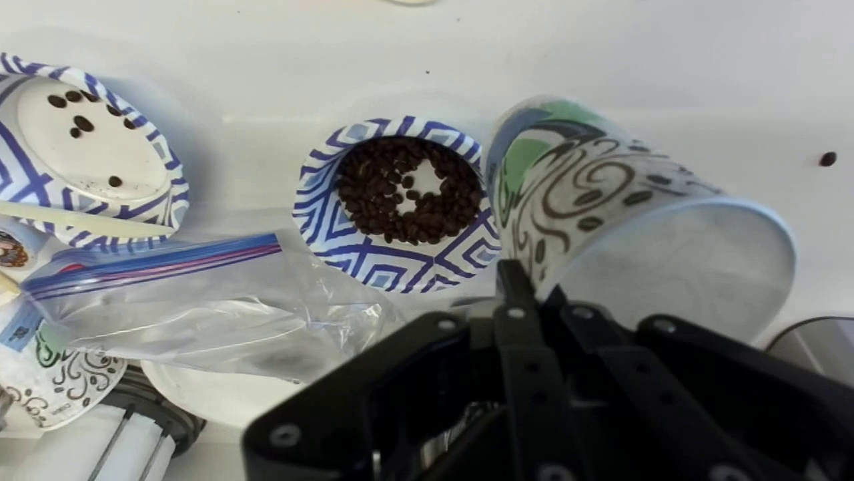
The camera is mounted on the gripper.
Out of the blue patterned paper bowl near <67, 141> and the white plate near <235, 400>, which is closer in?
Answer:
the blue patterned paper bowl
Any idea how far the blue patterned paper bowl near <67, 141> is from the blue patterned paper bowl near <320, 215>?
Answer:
7.3 inches
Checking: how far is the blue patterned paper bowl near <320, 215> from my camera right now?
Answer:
13.9 inches
